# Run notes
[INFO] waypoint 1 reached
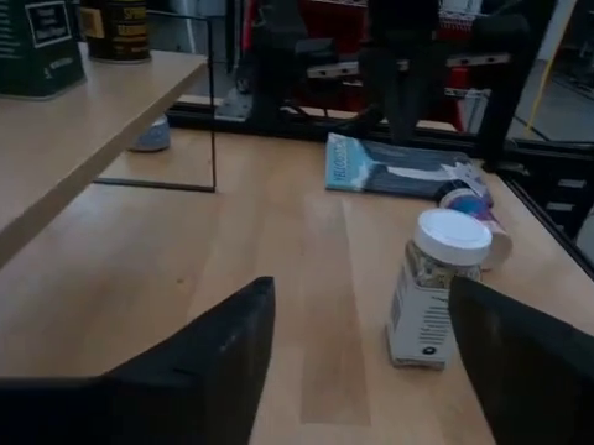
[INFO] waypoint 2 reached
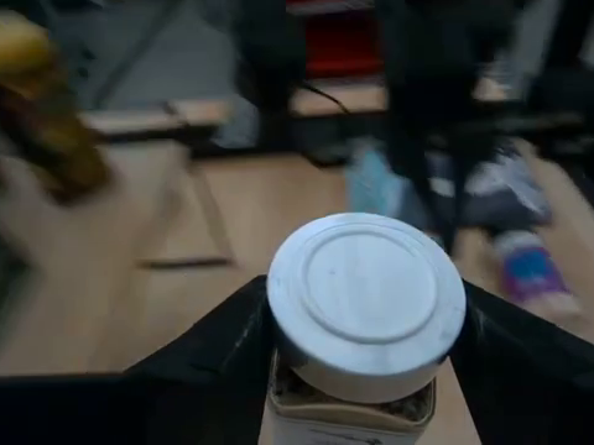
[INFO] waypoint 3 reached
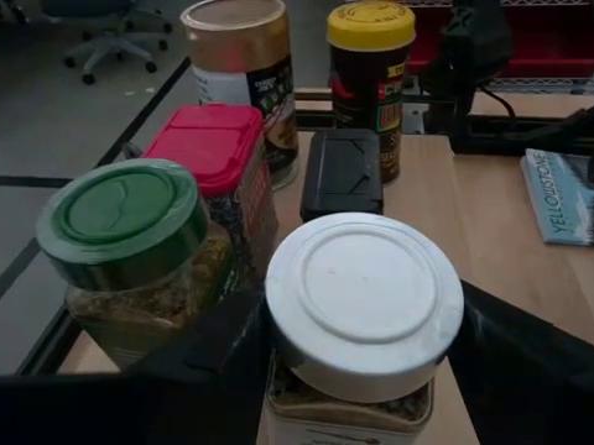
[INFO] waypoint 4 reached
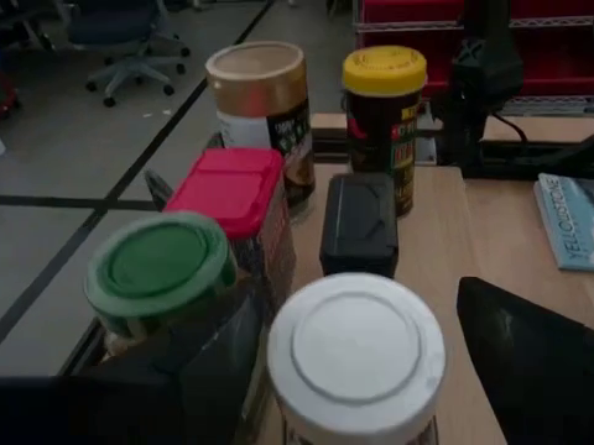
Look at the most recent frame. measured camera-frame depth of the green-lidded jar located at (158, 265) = 12.5 centimetres.
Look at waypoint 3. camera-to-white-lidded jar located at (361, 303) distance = 8.4 centimetres.
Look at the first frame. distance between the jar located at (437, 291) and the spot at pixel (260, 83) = 46.9 centimetres.
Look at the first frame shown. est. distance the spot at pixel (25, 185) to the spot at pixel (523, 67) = 62.9 centimetres.
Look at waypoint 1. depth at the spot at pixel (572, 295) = 35.4 centimetres.
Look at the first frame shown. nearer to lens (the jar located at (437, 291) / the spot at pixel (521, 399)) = The spot at pixel (521, 399).
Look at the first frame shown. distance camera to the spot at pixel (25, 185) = 15.9 centimetres.
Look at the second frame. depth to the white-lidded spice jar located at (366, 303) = 8.4 centimetres.
